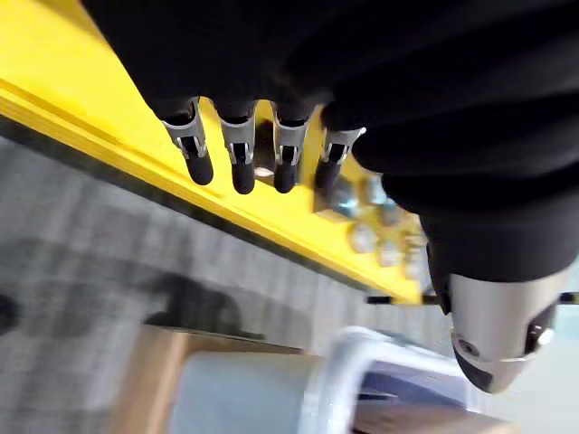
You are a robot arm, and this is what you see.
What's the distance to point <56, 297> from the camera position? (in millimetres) 471 mm
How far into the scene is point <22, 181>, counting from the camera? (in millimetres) 460 mm
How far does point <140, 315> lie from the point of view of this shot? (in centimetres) 56 cm
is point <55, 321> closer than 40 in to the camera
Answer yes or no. yes
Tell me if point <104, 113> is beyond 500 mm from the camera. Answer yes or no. no
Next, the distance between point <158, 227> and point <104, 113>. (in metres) 0.29 m
